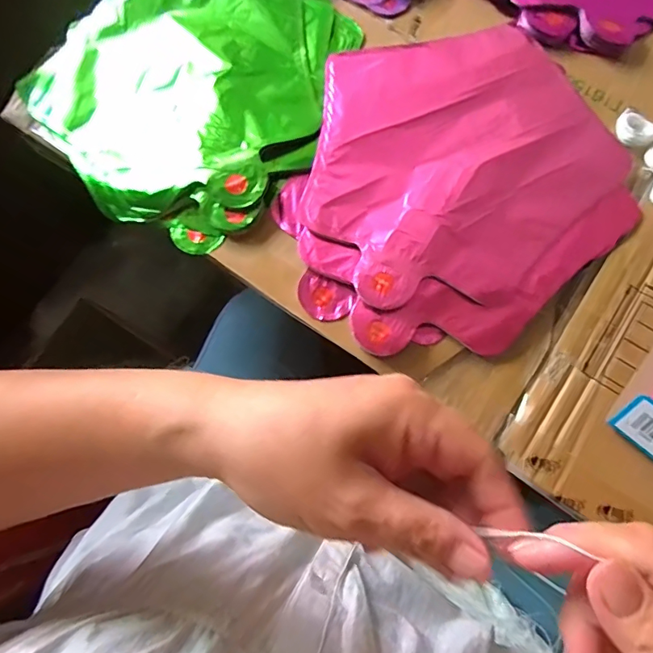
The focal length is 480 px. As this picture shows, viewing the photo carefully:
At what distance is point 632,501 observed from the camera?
0.293 m

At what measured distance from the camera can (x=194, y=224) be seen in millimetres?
370

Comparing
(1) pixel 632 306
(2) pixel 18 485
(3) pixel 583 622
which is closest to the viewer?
(3) pixel 583 622

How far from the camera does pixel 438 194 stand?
341 millimetres

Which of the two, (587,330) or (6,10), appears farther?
(6,10)

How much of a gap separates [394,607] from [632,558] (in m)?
0.270

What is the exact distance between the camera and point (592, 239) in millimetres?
325

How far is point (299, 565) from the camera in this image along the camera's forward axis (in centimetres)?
35.0

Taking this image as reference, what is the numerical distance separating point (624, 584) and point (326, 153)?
31.6cm

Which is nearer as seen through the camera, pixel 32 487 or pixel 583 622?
pixel 583 622

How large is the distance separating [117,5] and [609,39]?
0.429 metres

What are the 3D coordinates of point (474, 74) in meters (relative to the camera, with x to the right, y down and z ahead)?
(0.119, -0.202, 0.365)

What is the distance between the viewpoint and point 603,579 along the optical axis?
0.500 ft

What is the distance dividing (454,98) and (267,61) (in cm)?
15.7

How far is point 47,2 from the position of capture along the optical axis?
0.817m

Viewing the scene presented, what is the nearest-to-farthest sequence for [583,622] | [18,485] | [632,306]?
[583,622] → [18,485] → [632,306]

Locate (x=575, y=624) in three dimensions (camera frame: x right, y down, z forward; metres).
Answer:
(0.091, 0.108, 0.173)

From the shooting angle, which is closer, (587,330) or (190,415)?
(190,415)

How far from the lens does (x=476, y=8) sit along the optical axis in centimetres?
39.3

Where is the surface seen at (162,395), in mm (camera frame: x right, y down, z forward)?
(-67, 28, 205)

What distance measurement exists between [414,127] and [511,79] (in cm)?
9.0

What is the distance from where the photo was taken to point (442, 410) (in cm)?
18.5

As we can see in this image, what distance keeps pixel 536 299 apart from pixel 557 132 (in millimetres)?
134
